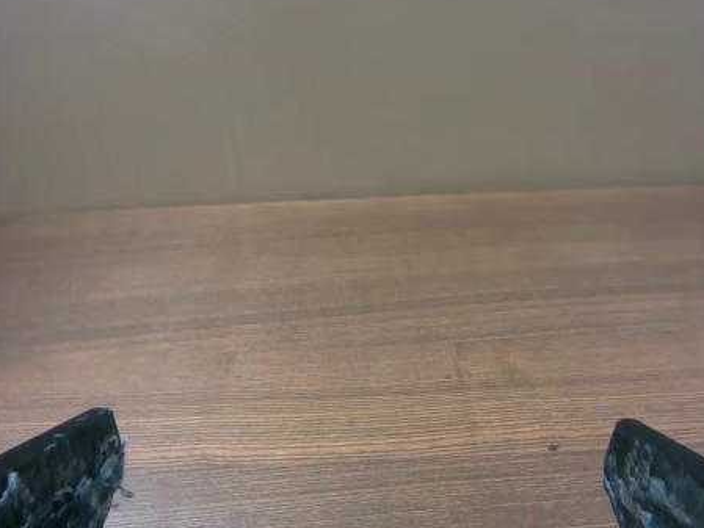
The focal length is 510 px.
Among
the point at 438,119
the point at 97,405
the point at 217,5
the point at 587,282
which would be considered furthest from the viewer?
the point at 438,119

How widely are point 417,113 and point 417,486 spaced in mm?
431

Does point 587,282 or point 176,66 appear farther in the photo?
point 176,66

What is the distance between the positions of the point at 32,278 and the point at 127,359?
0.625 feet

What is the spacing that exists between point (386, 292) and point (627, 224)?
0.287m

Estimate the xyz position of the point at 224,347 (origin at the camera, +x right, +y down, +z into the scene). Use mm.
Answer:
(-96, 63, 392)

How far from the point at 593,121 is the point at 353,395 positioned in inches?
18.10

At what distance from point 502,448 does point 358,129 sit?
41.1cm

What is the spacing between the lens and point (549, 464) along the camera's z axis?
11.23 inches

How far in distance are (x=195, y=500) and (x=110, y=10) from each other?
498mm

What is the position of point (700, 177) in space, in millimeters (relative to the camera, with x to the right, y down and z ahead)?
(444, -110, 625)

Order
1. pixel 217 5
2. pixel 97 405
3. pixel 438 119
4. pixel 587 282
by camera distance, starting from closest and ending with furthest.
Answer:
1. pixel 97 405
2. pixel 587 282
3. pixel 217 5
4. pixel 438 119

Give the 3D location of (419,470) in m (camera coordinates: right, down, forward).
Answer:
(0.039, 0.118, 0.288)

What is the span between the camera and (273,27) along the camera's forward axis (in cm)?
54.3

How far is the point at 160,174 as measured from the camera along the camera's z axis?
62.5 centimetres

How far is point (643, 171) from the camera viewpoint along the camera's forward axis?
0.622 metres

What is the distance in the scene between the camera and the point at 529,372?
34.9cm

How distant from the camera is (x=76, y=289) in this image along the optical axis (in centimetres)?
47.8

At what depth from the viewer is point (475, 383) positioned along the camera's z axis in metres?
0.344

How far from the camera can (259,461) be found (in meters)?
0.300

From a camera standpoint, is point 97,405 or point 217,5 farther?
point 217,5

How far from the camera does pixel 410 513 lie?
0.266 meters

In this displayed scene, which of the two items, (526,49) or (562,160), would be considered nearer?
(526,49)
